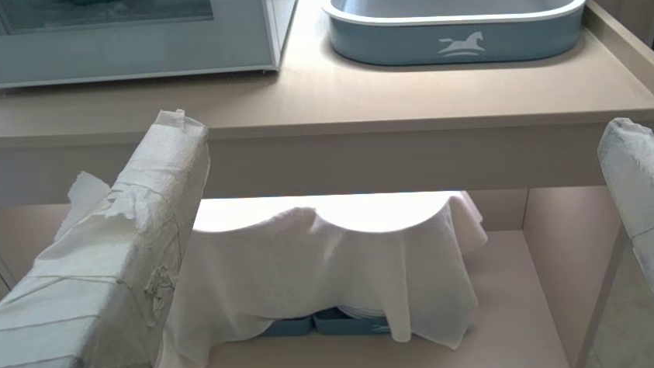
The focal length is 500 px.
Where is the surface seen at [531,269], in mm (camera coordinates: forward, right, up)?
(967, 399, -166)

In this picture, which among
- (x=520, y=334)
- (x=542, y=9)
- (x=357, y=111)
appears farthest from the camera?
(x=520, y=334)

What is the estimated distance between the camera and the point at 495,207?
3.445ft

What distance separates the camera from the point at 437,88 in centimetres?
56.8

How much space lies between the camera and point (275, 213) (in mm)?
798

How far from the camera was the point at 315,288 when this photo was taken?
32.27 inches

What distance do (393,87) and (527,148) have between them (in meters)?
0.166

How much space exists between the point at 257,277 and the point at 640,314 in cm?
109.2

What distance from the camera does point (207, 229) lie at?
0.795m

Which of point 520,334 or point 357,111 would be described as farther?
point 520,334

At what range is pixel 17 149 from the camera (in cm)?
58.2

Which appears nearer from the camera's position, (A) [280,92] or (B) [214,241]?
(A) [280,92]

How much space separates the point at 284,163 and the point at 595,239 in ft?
1.473

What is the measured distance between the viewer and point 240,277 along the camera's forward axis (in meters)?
0.827

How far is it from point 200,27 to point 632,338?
1297mm

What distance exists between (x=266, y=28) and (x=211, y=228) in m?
0.345

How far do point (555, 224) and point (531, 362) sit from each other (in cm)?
23.3

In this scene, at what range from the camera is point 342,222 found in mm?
766

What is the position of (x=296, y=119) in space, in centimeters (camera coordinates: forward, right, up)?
(54.6, -3.2, 7.0)

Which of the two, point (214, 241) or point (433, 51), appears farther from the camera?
point (214, 241)

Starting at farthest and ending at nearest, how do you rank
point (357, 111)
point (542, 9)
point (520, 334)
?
point (520, 334), point (542, 9), point (357, 111)

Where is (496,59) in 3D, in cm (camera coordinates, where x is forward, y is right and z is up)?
(60.5, 20.8, 15.3)

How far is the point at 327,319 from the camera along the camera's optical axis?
0.880 metres
